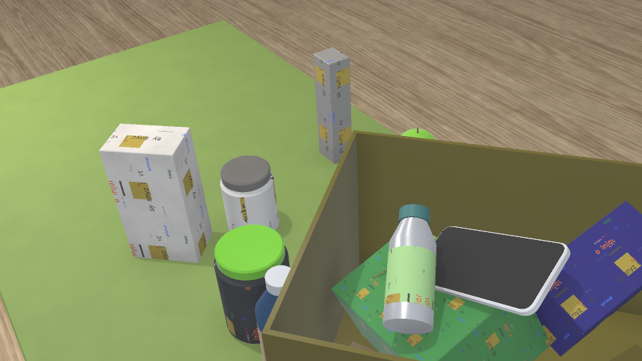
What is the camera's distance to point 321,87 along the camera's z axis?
0.979 m

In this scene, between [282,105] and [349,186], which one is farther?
[282,105]

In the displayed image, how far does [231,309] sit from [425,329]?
0.855 feet

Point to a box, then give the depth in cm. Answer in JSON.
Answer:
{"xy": [332, 102], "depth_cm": 97.2}

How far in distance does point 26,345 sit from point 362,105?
5.774 feet

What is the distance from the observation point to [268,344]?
50.3cm

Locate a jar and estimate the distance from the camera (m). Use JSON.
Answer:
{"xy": [246, 274], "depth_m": 0.684}

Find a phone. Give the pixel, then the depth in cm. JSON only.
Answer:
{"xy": [497, 268], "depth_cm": 55.8}

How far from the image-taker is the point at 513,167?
0.686 metres

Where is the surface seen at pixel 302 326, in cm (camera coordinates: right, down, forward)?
(-1.7, 14.0, 59.9)

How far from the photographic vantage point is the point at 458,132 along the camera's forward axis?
220.8 centimetres

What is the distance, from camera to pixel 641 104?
2290 mm

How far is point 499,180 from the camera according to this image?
0.700 meters

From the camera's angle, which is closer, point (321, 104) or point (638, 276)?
point (638, 276)

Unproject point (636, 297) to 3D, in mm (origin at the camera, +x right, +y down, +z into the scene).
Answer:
(376, 139, 746)

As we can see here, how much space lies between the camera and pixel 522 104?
232.9cm

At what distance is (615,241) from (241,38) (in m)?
1.067

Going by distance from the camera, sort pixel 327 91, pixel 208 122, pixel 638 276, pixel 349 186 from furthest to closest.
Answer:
pixel 208 122 > pixel 327 91 > pixel 349 186 > pixel 638 276

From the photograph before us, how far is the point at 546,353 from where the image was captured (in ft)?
2.376

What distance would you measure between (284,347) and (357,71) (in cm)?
218.6
